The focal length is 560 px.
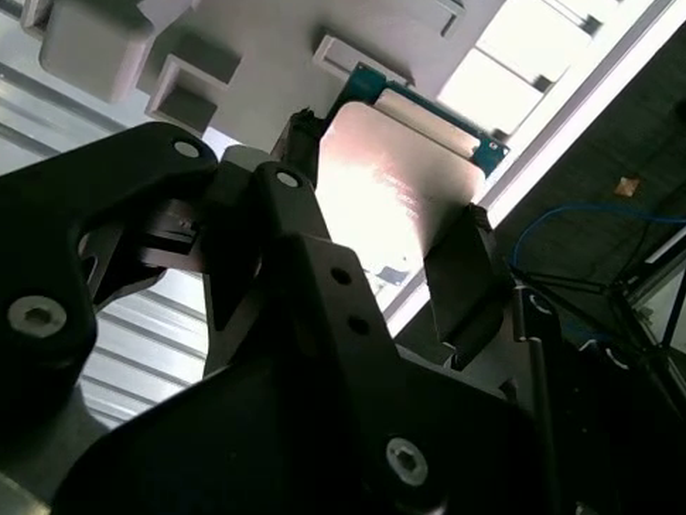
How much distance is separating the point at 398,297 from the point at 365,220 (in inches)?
10.93

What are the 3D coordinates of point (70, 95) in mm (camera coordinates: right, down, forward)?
(-165, -98, 330)

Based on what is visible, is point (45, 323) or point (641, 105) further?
point (641, 105)

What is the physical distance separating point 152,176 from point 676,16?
0.321m

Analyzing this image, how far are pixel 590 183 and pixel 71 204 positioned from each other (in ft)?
4.490

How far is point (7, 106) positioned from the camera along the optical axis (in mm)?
334

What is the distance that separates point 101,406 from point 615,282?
1169 millimetres

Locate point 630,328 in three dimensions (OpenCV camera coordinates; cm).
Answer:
(63.6, 15.7, 124.9)

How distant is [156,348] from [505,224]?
3.513 ft

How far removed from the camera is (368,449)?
0.063m

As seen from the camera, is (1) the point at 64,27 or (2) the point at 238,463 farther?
(1) the point at 64,27

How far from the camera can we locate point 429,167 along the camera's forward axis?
0.145 metres

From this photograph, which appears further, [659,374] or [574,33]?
[659,374]

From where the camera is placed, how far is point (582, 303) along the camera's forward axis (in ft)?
4.660

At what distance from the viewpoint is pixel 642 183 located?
50.72 inches

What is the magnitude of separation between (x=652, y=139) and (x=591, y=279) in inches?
15.59

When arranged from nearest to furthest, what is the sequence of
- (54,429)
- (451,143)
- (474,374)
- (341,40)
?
(54,429), (474,374), (451,143), (341,40)

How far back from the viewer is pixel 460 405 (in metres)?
0.085

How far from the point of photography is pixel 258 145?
34.3 cm

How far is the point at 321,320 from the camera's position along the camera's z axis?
0.078 metres

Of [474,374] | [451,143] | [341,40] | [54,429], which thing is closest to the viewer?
[54,429]

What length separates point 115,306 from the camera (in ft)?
1.415

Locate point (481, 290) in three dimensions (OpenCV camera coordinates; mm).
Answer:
(32, 8, 131)
